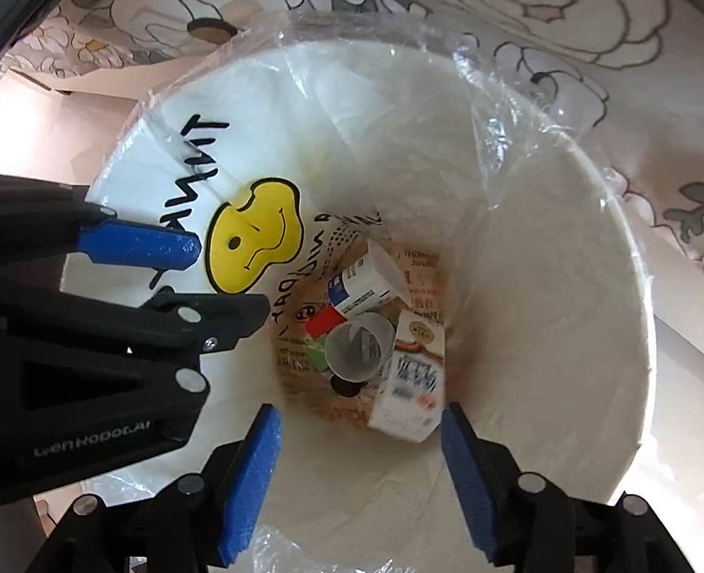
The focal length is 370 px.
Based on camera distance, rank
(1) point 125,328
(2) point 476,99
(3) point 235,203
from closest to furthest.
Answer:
(1) point 125,328 < (2) point 476,99 < (3) point 235,203

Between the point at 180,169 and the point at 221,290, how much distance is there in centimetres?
11.0

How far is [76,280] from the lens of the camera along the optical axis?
133mm

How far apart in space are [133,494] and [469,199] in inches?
8.39

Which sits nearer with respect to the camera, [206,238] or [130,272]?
[130,272]

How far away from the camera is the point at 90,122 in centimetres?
55.4

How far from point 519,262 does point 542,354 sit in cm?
4.7

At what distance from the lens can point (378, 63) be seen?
0.12m

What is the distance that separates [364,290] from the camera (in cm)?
34.2

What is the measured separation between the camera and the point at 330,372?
0.36m

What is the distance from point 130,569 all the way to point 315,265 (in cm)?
30.0

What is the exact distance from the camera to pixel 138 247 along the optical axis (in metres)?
0.13

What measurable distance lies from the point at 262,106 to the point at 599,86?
0.14m

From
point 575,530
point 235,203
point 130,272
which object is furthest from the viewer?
point 235,203

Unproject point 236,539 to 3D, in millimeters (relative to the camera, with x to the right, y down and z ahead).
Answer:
(-27, 56, 66)

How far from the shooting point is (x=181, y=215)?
20.2cm

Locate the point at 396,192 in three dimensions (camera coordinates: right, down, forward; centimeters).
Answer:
(2.8, -5.9, 22.7)

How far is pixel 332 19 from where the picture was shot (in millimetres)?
115

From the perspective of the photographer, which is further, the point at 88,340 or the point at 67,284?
the point at 67,284

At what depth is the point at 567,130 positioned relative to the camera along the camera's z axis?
0.318 ft

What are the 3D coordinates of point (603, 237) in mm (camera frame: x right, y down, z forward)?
(82, -18, 100)

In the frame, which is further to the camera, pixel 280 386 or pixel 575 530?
pixel 280 386

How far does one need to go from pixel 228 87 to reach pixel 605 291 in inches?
6.68
